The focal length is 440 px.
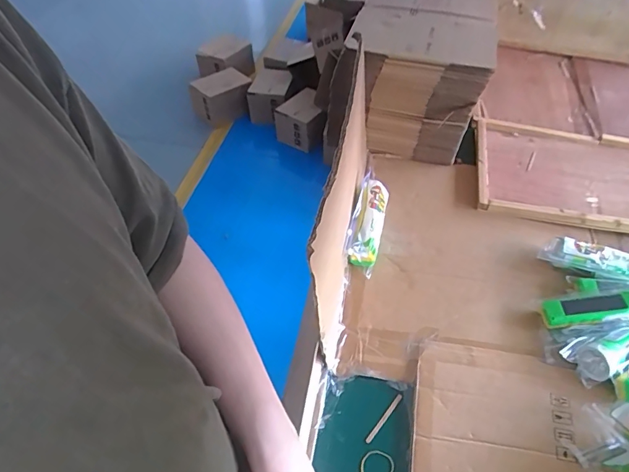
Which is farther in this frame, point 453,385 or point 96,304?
point 453,385

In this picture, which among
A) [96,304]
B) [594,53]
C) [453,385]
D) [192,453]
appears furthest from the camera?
[594,53]

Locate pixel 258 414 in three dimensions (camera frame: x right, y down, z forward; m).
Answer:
(-0.044, 0.143, 0.351)

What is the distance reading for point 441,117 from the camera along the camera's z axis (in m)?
0.886

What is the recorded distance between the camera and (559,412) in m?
0.579

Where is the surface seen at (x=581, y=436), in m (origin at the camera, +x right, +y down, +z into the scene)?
(0.365, 0.273, 0.560)

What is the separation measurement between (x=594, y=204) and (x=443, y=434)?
0.589 metres

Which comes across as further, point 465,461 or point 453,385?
point 453,385

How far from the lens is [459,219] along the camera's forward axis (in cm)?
84.4

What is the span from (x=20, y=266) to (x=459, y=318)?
0.628 metres

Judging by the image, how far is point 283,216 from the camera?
225.0 cm

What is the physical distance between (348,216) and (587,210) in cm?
46.7

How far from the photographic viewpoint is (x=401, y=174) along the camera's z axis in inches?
37.47

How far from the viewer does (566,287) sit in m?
0.702

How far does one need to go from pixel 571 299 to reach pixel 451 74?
0.451 meters

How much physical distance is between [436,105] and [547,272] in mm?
382

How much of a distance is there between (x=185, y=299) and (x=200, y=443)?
0.139 meters

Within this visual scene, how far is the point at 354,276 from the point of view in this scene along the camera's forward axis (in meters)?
0.770

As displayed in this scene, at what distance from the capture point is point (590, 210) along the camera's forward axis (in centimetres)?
82.7

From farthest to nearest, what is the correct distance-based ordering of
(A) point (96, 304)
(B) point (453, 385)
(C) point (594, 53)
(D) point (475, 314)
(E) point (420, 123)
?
(C) point (594, 53), (E) point (420, 123), (D) point (475, 314), (B) point (453, 385), (A) point (96, 304)

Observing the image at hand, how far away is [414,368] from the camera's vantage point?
63.4 centimetres

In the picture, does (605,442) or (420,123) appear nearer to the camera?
(605,442)

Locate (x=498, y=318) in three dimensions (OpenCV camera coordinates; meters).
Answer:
(0.296, 0.131, 0.682)
